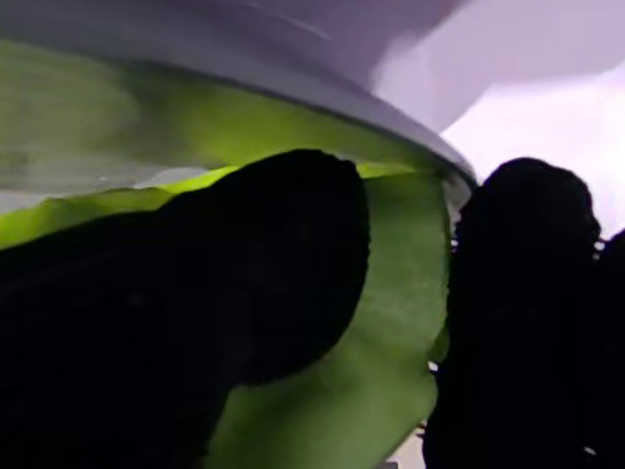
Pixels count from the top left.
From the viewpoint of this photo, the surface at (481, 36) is 10.9 cm away.
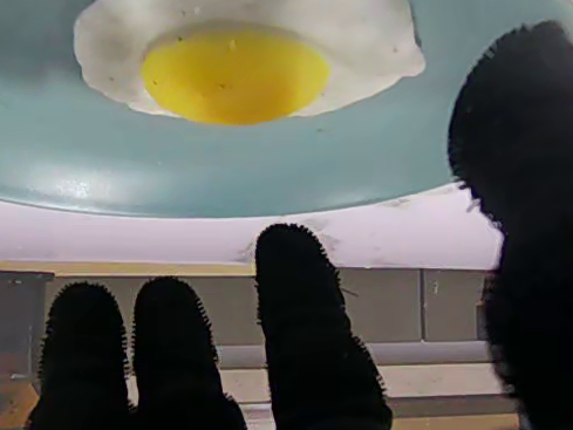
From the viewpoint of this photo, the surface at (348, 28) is 13.3 cm away.
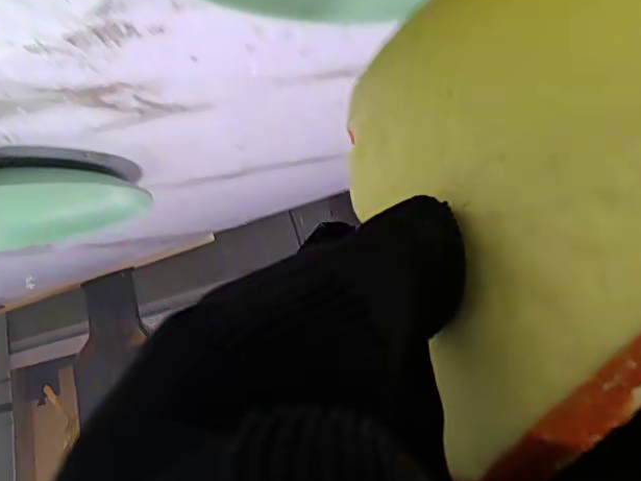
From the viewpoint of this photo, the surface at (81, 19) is 20.3 cm away.
